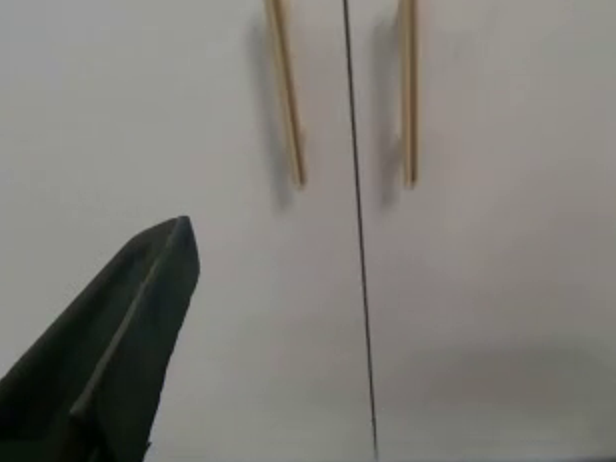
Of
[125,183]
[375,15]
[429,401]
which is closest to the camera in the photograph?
[375,15]

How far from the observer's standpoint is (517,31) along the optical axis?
1.263 ft

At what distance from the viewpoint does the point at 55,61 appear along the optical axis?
1.413 ft

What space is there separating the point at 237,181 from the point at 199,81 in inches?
3.14

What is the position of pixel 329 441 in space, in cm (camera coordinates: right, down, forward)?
(2.4, 22.9, 70.6)

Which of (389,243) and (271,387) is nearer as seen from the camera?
(389,243)

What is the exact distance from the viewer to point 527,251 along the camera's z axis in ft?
1.649

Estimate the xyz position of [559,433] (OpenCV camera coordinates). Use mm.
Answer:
(274, 221, 675)

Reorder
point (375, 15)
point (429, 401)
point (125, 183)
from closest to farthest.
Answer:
1. point (375, 15)
2. point (125, 183)
3. point (429, 401)

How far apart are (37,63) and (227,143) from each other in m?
0.123

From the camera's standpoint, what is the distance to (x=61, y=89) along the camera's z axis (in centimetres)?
44.4

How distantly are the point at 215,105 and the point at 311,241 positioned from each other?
0.130 m

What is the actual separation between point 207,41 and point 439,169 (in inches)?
6.84

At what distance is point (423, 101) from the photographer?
1.389 feet

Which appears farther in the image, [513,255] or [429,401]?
[429,401]

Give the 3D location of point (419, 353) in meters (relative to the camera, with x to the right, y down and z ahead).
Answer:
(0.104, 0.113, 0.594)

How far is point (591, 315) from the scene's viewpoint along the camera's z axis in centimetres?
54.5

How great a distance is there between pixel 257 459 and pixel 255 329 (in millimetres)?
238

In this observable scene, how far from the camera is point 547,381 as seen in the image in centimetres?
61.2

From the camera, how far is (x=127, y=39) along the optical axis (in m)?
0.414

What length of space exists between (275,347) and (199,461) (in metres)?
0.249

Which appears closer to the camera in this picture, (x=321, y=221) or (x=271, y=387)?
(x=321, y=221)

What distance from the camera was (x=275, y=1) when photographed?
38.2 cm
